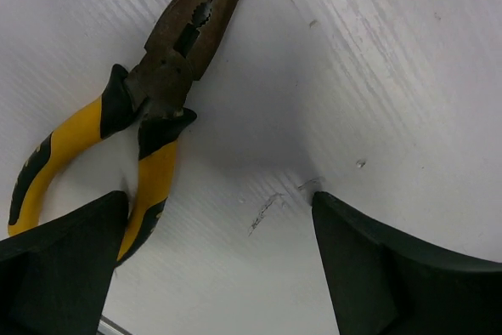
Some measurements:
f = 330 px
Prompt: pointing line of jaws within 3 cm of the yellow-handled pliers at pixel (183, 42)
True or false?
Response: false

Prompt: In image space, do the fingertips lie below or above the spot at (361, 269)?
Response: The fingertips appear above the spot at (361, 269) in the camera image.

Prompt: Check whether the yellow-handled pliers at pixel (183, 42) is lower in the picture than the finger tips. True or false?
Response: False.

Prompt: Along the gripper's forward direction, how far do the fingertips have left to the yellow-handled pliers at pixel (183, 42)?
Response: 1.8 cm or so.

